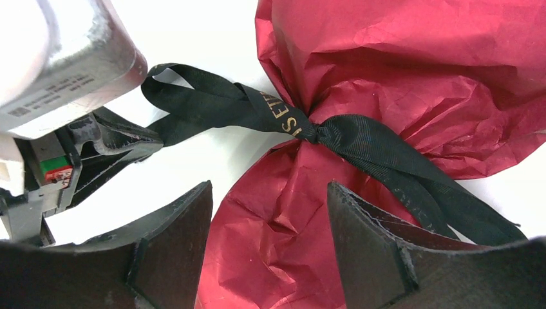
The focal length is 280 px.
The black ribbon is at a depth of 8 inches.
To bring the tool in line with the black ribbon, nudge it left.
